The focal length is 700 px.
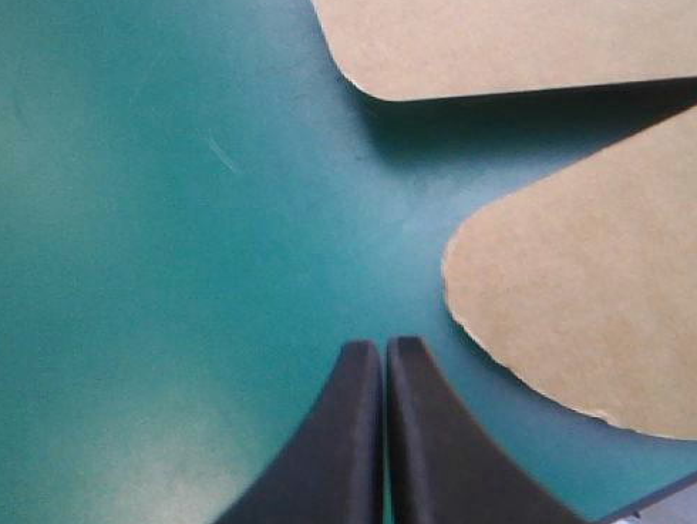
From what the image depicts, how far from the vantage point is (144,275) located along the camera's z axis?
23.1cm

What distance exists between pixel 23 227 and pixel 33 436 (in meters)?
0.067

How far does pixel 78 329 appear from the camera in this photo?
0.231 metres

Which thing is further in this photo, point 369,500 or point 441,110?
point 441,110

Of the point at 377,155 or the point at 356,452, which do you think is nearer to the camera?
the point at 356,452

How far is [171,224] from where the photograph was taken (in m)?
0.232

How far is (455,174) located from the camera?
8.70 inches

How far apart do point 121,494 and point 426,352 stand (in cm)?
14.8

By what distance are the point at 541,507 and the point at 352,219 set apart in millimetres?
159

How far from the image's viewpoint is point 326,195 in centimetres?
22.7

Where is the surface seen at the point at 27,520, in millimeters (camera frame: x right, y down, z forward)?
(-96, 77, 224)

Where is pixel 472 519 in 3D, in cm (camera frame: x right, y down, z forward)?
(1.2, 2.4, 7.0)

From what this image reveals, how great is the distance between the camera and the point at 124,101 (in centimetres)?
24.1

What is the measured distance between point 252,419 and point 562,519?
162 mm

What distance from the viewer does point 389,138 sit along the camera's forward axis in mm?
226

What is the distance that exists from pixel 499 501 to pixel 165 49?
0.211 m

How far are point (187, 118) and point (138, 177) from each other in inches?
0.99

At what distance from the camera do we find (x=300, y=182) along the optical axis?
229 mm

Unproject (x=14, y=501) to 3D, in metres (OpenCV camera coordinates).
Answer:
(-0.101, 0.072, 0.225)

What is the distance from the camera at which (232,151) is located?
23.3cm
